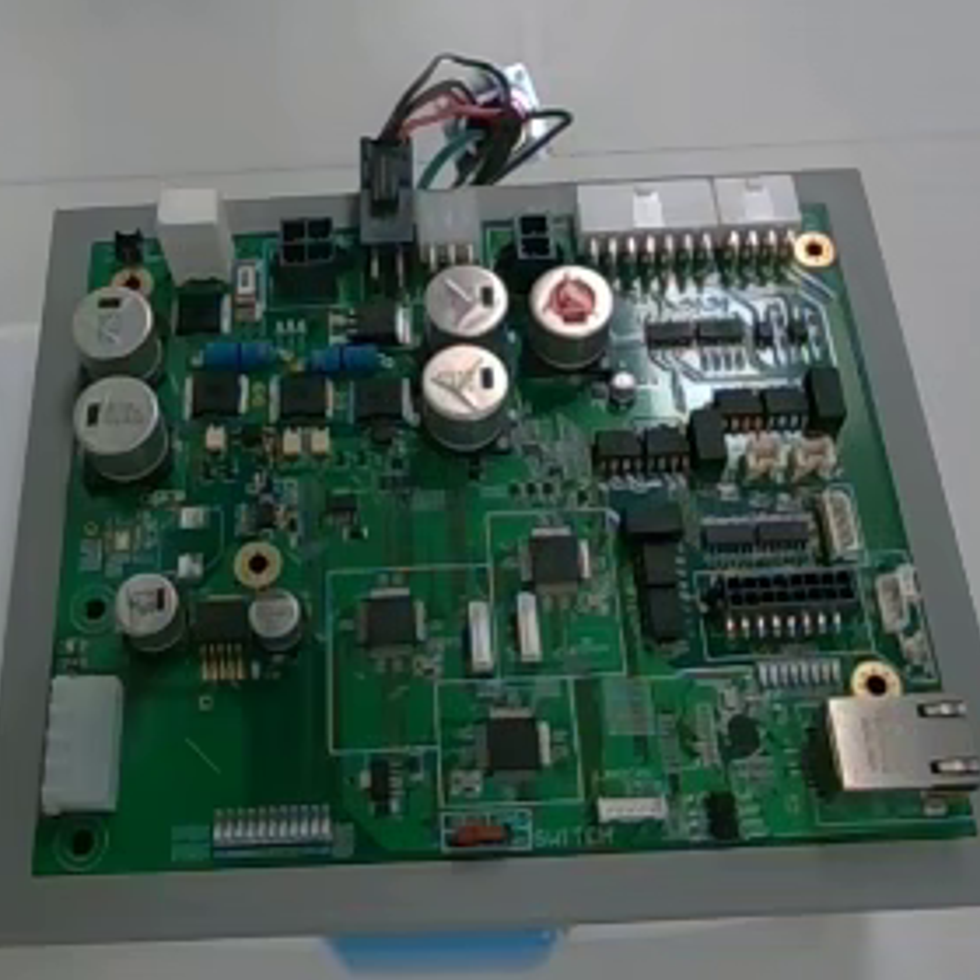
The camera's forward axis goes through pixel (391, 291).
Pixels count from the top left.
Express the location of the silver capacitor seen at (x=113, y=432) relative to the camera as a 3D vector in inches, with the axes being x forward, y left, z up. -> (11.0, 2.2, -1.1)
